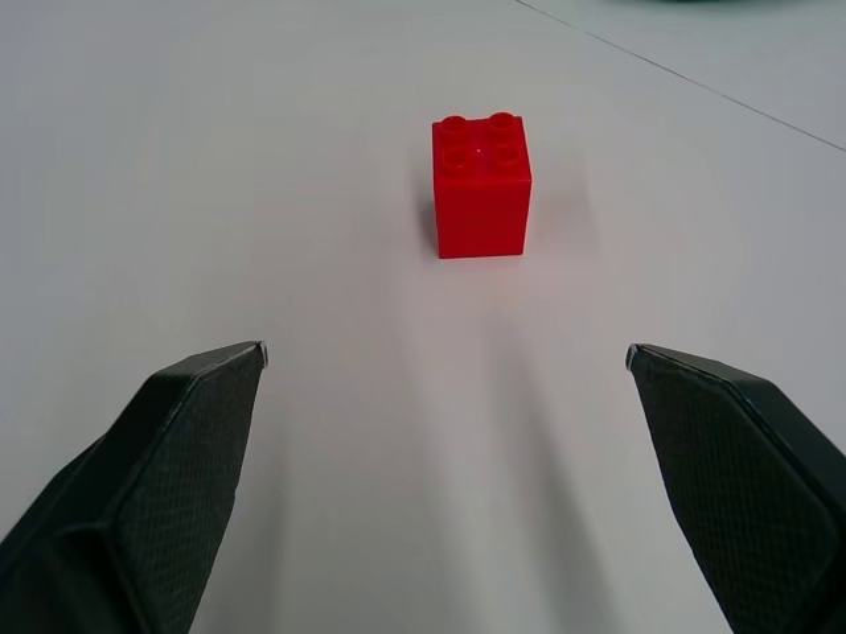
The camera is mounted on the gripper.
1. Estimate the red cube's real width, not how big it looks in the image. (Unit: cm) Answer in JSON.
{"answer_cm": 3.0}
2. how long is the red cube
(Unit: cm) Answer in JSON.
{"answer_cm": 4.6}
3. Estimate how far from the lens the red cube is. (Unit: cm) Answer in JSON.
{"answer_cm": 16.2}
